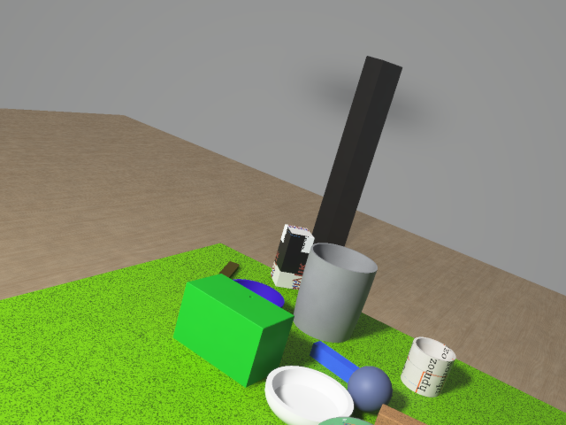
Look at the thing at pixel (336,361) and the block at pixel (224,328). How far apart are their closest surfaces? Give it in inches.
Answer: 2.1 inches
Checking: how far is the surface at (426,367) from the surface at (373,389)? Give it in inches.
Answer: 3.6 inches
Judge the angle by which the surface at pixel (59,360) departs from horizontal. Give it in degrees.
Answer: 0°
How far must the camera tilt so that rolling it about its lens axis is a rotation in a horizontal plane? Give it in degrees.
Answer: 75°
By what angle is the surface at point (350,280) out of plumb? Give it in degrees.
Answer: 0°
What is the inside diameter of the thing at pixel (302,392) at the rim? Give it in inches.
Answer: 2.6 inches
